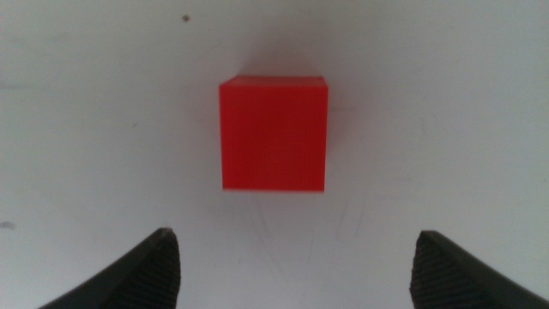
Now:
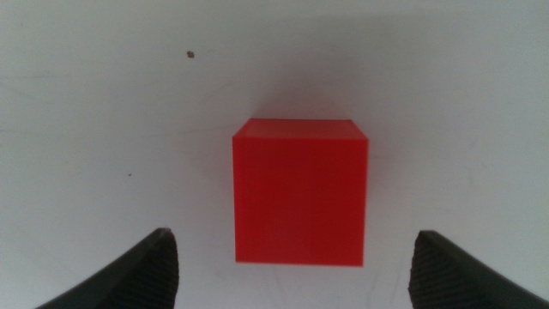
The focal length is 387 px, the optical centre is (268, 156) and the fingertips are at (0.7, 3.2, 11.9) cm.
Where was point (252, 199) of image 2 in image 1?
[234, 137]
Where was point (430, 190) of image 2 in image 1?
[388, 138]
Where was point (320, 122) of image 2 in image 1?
[296, 78]
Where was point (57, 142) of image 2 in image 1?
[71, 98]
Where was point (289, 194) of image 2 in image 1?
[264, 133]
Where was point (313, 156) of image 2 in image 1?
[283, 101]
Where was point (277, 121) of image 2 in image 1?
[259, 77]
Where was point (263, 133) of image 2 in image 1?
[245, 83]
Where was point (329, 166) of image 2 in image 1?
[296, 109]
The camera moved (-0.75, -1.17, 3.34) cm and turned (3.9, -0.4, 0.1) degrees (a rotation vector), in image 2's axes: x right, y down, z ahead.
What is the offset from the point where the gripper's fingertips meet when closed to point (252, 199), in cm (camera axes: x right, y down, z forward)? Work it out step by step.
Same point in image 1: (234, 137)
Lens distortion: small
With the camera's turn undone = (234, 137) rotated by (-3.9, 0.4, -0.1) degrees = (237, 163)
Disparity in y = 163 − 199 = -36 px
Pixels from centre = 163 − 156 = 7 px
Depth = (focal length × move down − pixels from centre × move ahead) / disparity = (387 × (-1.17) − 7 × 3.34) / (-36) = (-452.79 − 23.38) / (-36) = -476.17 / (-36) = 13.2 cm
Right of the camera = (x − centre x) × depth / focal length = (252 − 268) × 13.2 / 387 = -0.5 cm
Down from the camera = (y − centre y) × depth / focal length = (199 − 156) × 13.2 / 387 = 1.5 cm
Offset = (right, down, depth) − fingertips = (-0.5, 1.5, 13.2) − (0.7, 3.2, 11.9) = (-1.2, -1.7, 1.3) cm
Between the fingers? no
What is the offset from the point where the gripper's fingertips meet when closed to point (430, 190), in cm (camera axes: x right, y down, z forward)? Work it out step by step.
Same point in image 1: (388, 138)
Lens distortion: small
With the camera's turn undone = (388, 138) rotated by (-3.9, 0.4, -0.1) degrees = (391, 164)
Disparity in x = 391 − 430 = -39 px
Pixels from centre = 391 − 268 = 123 px
Depth = (focal length × move right − pixels from centre × move ahead) / disparity = (387 × (-0.75) − 123 × 3.34) / (-39) = (-290.25 − 410.82) / (-39) = -701.07 / (-39) = 18.0 cm
Right of the camera = (x − centre x) × depth / focal length = (430 − 268) × 18.0 / 387 = 7.5 cm
Down from the camera = (y − centre y) × depth / focal length = (190 − 156) × 18.0 / 387 = 1.6 cm
Offset = (right, down, depth) − fingertips = (7.5, 1.6, 18.0) − (0.7, 3.2, 11.9) = (6.8, -1.6, 6.1) cm
Between the fingers? no
